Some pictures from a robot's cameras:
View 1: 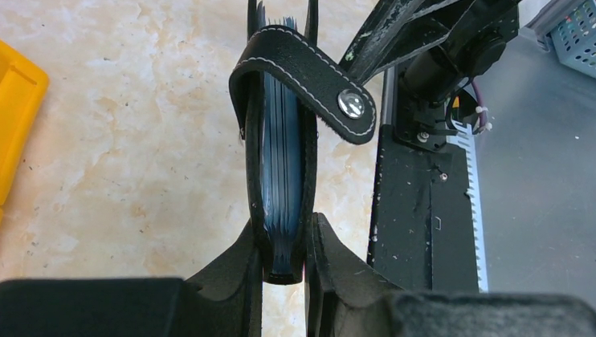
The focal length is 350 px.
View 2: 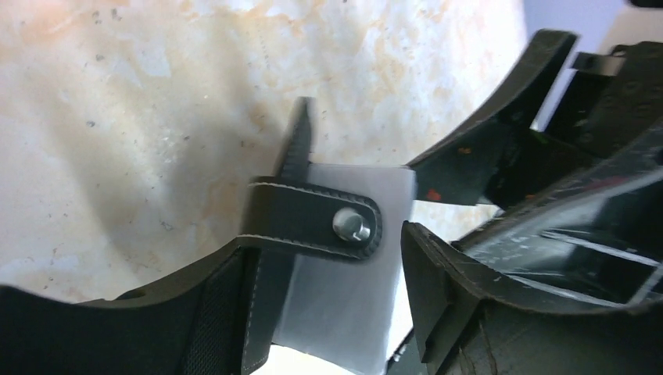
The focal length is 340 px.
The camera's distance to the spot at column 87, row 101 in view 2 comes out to 127 mm.
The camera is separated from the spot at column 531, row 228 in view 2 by 122 mm.
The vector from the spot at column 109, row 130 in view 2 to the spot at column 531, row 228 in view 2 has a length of 165 mm.
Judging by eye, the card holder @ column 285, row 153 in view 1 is 110 mm from the camera.
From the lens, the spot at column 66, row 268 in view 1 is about 246 mm away.
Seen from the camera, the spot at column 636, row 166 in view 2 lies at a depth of 117 mm.
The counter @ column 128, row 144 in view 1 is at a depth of 308 mm.
